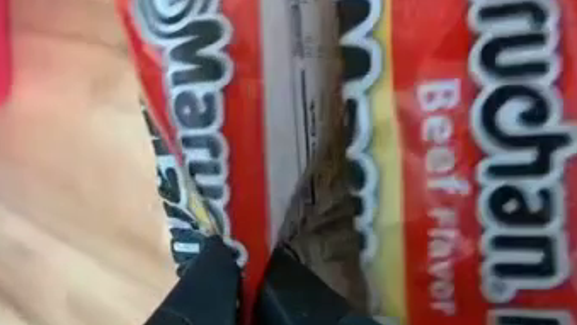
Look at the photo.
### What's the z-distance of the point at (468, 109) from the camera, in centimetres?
9.7 cm

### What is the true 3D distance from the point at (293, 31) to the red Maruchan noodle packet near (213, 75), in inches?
0.6 in

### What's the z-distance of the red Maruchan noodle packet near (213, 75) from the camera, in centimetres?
9.1 cm

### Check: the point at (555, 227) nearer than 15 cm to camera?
Yes

